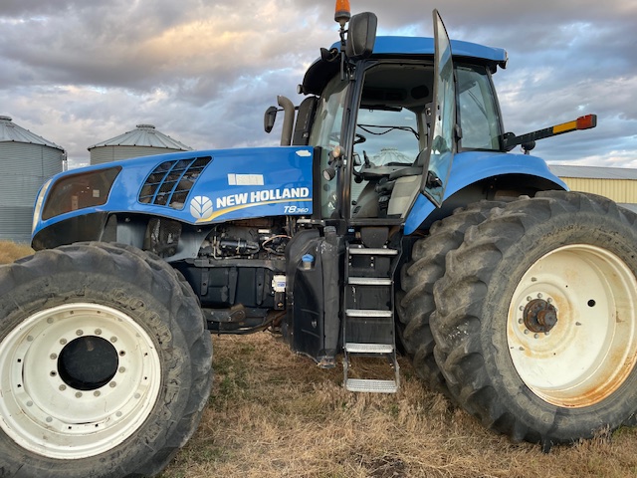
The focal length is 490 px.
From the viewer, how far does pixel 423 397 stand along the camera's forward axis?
362 centimetres

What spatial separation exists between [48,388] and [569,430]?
9.91ft

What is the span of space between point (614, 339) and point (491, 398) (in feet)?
3.65

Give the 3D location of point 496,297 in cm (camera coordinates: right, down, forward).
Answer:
(103, 34, 286)

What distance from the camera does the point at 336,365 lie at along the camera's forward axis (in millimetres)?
4344

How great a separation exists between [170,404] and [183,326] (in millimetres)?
420

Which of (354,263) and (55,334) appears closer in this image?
(55,334)

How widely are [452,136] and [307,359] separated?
2388mm

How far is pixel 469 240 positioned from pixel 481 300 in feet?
1.20

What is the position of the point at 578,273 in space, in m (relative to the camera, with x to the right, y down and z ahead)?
(1.76, 0.23, 3.34)

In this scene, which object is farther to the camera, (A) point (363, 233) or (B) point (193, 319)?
(A) point (363, 233)

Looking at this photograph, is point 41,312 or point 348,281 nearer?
point 41,312

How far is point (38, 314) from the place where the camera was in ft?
8.29

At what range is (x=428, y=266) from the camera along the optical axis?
10.4 ft

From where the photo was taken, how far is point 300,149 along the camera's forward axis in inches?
145

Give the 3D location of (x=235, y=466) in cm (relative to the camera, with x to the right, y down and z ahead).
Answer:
(-46, 127, 276)

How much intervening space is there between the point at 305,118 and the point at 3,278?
267 centimetres

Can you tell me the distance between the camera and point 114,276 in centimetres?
261

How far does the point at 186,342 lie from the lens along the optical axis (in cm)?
269

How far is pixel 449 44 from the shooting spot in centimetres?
327

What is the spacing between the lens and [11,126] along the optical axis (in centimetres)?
1802
